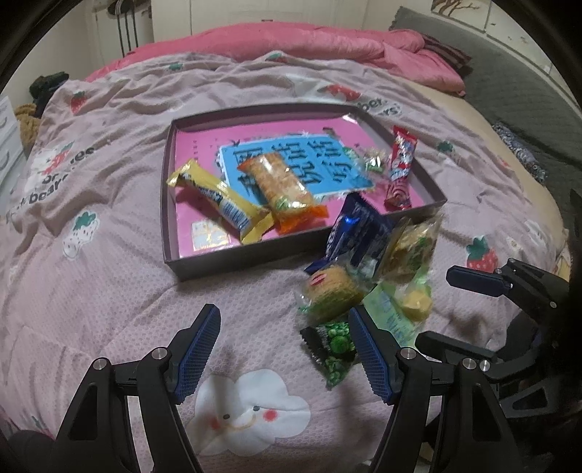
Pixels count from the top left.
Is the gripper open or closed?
The gripper is open.
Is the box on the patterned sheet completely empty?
No, there are several wrapped items inside it.
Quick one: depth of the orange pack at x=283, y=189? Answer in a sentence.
The orange pack at x=283, y=189 lies at roughly 7.7 inches from the camera.
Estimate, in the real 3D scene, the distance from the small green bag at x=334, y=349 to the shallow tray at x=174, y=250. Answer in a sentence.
The actual distance between the small green bag at x=334, y=349 and the shallow tray at x=174, y=250 is close to 5.7 inches.
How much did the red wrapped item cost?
The photo doesn't show what it cost, so I can't tell.
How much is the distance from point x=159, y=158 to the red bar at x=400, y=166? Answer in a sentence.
The direct distance between point x=159, y=158 and the red bar at x=400, y=166 works out to 11.6 inches.
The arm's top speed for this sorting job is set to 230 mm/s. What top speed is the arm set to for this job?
230 mm/s
